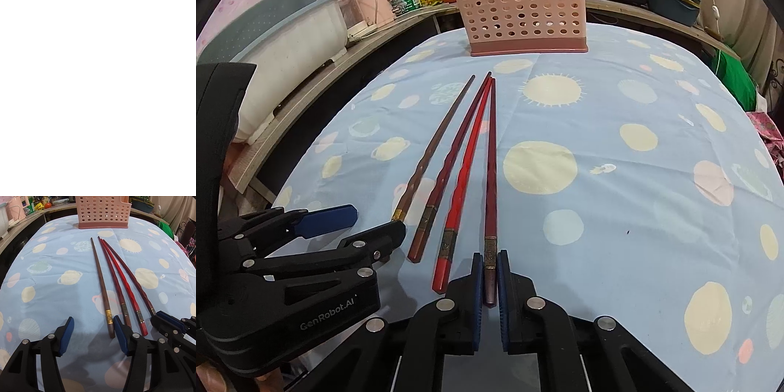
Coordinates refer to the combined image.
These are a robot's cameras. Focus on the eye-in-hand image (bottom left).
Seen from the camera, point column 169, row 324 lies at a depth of 0.087 meters.
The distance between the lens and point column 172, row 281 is 0.164 meters.
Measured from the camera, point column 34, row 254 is 0.193 meters away.
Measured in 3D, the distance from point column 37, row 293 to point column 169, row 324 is 0.211 meters.
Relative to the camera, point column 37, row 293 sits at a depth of 0.141 meters.
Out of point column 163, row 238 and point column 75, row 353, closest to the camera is point column 75, row 353.
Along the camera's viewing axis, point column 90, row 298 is 0.141 meters out.
